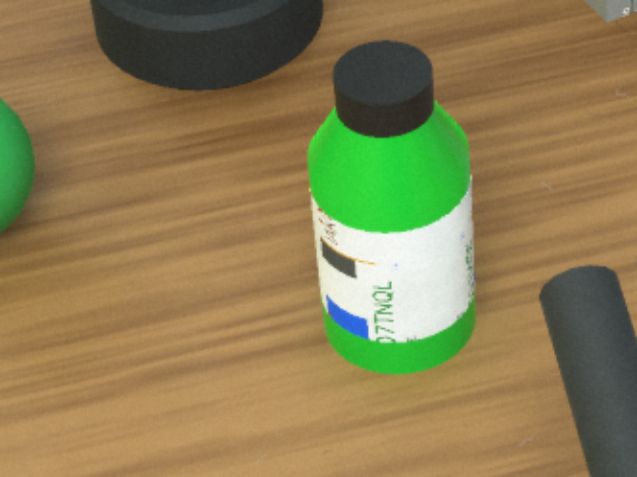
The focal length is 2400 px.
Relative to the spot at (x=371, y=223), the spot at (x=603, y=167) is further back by 10.9 cm.
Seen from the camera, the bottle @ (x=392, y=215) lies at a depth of 72.4 cm.
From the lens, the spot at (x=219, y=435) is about 76.0 cm away.
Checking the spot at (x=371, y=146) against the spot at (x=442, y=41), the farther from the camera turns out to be the spot at (x=442, y=41).
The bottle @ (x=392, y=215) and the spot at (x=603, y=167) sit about 13.7 cm from each other.
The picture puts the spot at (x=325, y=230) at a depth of 74.4 cm.
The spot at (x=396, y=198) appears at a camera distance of 72.1 cm.
